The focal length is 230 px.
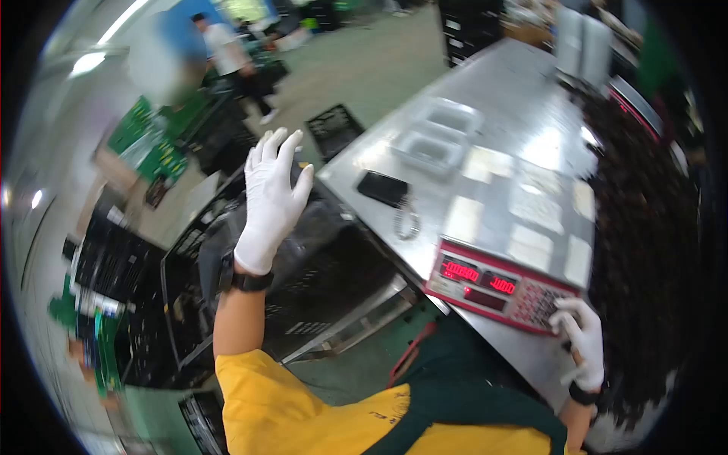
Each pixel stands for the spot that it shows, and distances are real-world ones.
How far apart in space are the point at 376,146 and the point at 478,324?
1.686 feet

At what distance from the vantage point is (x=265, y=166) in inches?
11.01

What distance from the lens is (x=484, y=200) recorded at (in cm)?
36.6

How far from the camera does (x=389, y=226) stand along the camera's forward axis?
0.52 m

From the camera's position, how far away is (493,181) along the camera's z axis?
0.38 meters

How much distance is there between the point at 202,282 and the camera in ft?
0.78

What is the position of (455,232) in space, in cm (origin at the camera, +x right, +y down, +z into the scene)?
(15.8, 1.6, 36.3)

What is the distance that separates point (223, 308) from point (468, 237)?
15.20 inches

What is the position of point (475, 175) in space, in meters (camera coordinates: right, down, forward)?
(0.215, -0.089, 0.391)

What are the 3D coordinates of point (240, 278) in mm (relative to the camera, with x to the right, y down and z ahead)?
(-151, 70, 261)

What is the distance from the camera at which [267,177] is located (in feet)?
0.89

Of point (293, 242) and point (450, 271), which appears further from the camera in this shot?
point (293, 242)

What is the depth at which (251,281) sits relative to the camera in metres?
0.26

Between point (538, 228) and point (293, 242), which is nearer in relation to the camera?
point (538, 228)

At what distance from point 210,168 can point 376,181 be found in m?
1.58

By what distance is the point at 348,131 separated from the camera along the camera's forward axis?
77.49 inches

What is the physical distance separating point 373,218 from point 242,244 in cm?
32.8

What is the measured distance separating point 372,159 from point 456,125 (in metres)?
0.25

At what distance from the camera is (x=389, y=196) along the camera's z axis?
556mm

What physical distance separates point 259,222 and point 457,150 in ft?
1.55
